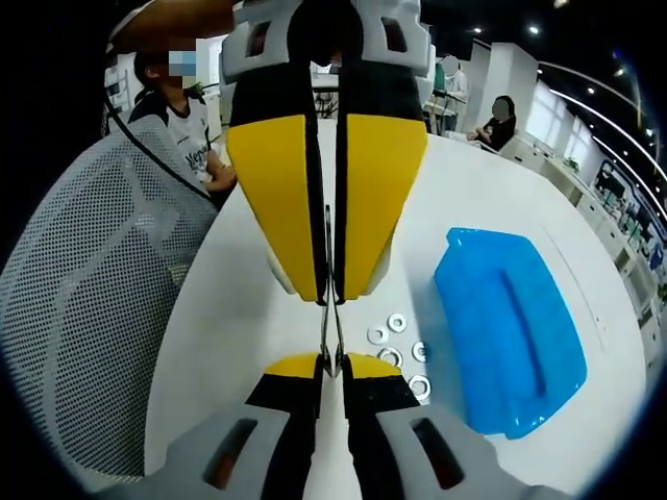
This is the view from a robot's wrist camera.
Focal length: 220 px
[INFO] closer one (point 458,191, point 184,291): point 184,291
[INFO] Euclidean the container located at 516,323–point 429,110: 221.0cm
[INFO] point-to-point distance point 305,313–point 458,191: 32.5cm
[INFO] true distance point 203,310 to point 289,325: 7.3cm
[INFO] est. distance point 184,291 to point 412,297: 20.0cm
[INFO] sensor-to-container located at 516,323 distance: 15.7cm
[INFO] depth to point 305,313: 16.2cm
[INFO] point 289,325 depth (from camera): 15.4cm
